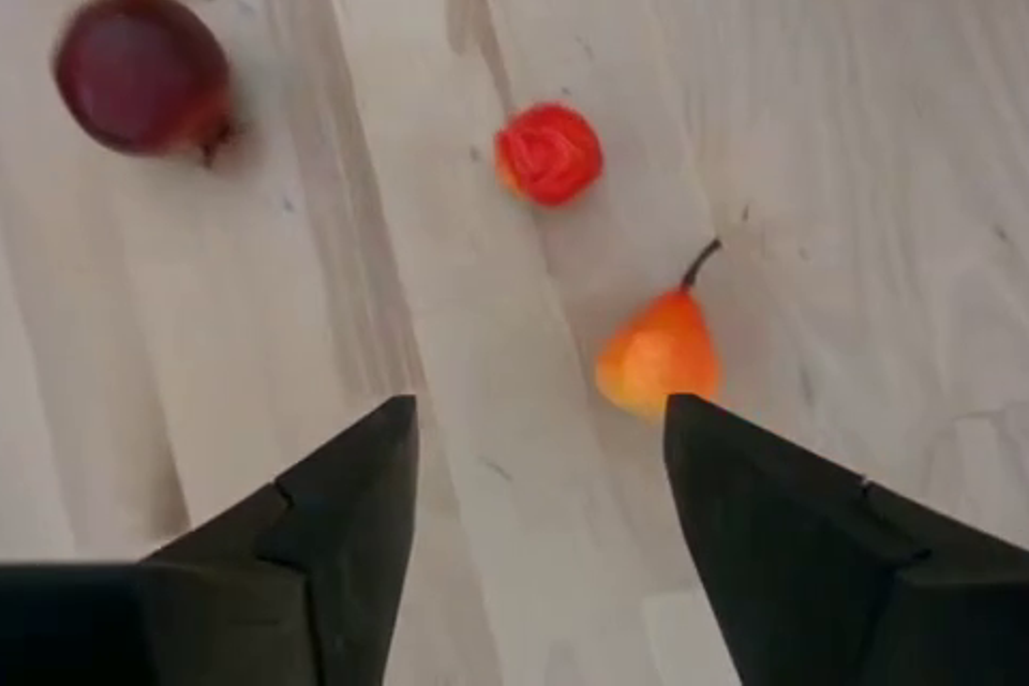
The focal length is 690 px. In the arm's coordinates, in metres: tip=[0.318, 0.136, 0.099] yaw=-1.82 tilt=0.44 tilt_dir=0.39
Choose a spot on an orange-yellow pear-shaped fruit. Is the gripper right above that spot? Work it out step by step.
Orange-yellow pear-shaped fruit: pixel (657, 363)
Going straight down, the gripper lands at: (594, 368)
Gap right in the picture ≈ 0.016 m
Gap up in the picture ≈ 0.002 m
Picture right, in the arm's axes = (cos(yaw), sin(yaw)) = (cos(-1.82), sin(-1.82)) = (-0.247, -0.969)
Picture up, in the arm's axes = (-sin(yaw), cos(yaw)) = (0.969, -0.247)
Move = gap right · picture right + gap up · picture up = 0.016 · (-0.247, -0.969) + 0.002 · (0.969, -0.247) = (-0.002, -0.016) m
New position = tip + move = (0.318, 0.136) + (-0.002, -0.016) = (0.316, 0.120) m
Length of the move = √((-0.002)² + (-0.016)²) = 0.016 m
Lined up (within 0.02 m)? 0.016 < 0.02, so yes
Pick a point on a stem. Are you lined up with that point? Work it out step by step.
Stem: pixel (714, 245)
Going straight down, the gripper lands at: (594, 368)
Gap right in the picture ≈ 0.032 m
Gap up in the picture ≈ 0.034 m
Picture right, in the arm's axes = (cos(yaw), sin(yaw)) = (cos(-1.82), sin(-1.82)) = (-0.247, -0.969)
Picture up, in the arm's axes = (-sin(yaw), cos(yaw)) = (0.969, -0.247)
Move = gap right · picture right + gap up · picture up = 0.032 · (-0.247, -0.969) + 0.034 · (0.969, -0.247) = (0.025, -0.039) m
New position = tip + move = (0.318, 0.136) + (0.025, -0.039) = (0.343, 0.097) m
Length of the move = √(0.025² + (-0.039)²) = 0.046 m
Lined up (within 0.02 m)? 0.046 ≥ 0.02, so no
